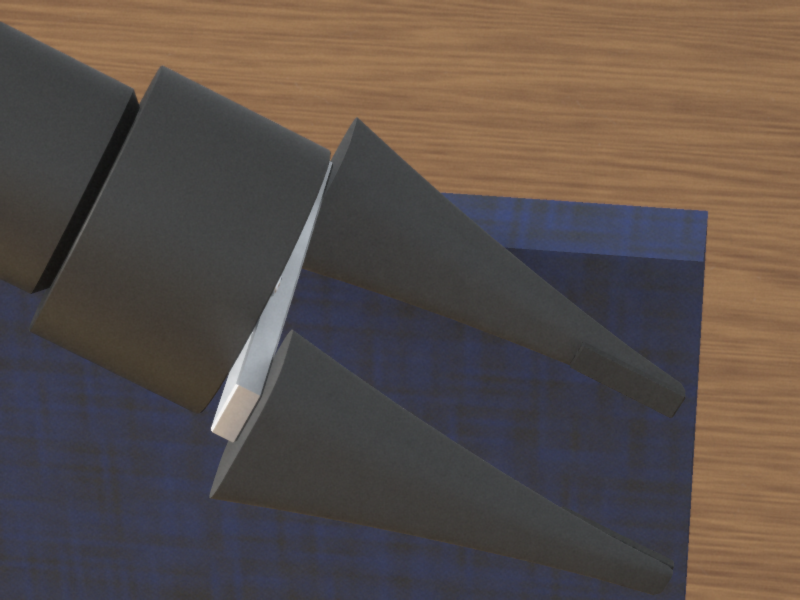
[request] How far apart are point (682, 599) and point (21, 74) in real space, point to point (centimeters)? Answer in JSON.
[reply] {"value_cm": 25.5}
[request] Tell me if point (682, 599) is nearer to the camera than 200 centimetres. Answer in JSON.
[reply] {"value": true}
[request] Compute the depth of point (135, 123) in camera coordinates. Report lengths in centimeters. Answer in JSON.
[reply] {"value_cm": 66.6}
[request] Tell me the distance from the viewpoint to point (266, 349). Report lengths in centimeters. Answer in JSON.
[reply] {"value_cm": 66.2}
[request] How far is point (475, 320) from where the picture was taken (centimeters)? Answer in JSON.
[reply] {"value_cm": 73.9}
